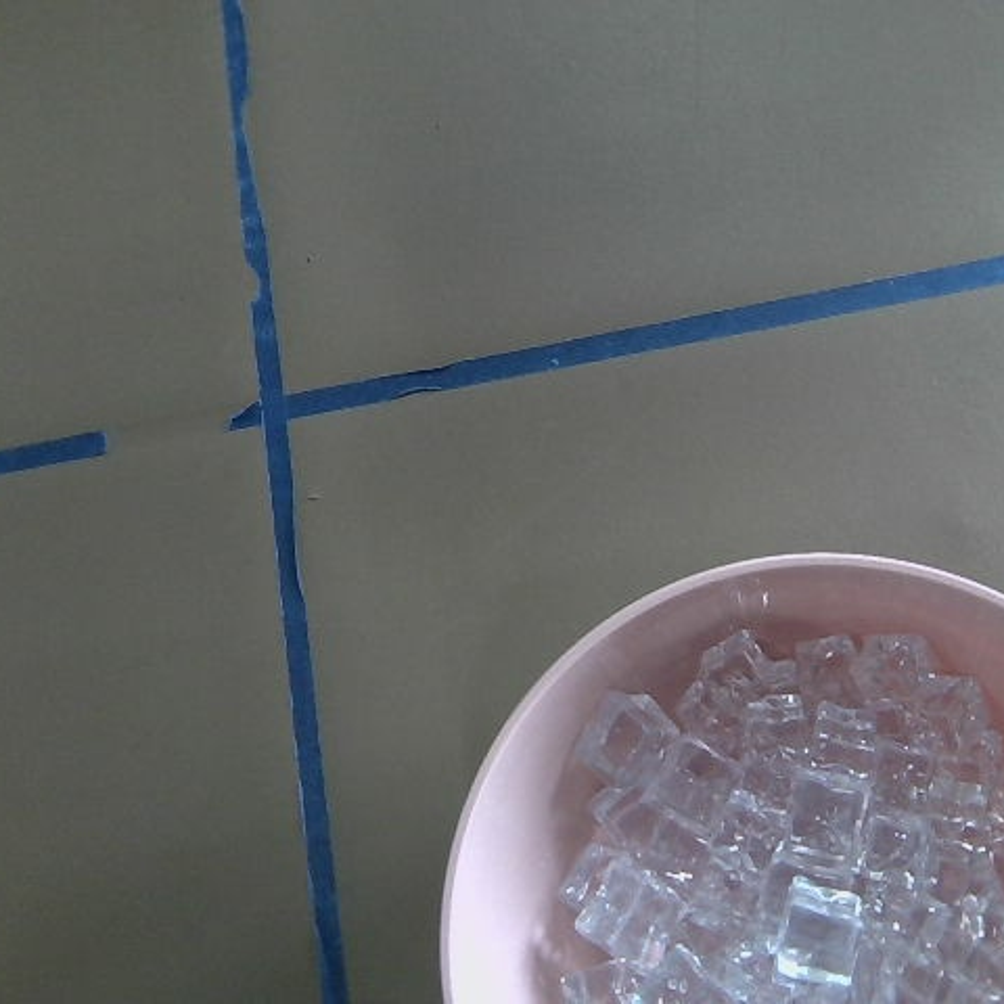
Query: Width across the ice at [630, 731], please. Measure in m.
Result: Around 0.025 m across.
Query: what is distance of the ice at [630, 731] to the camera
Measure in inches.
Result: It's 12.2 in away.
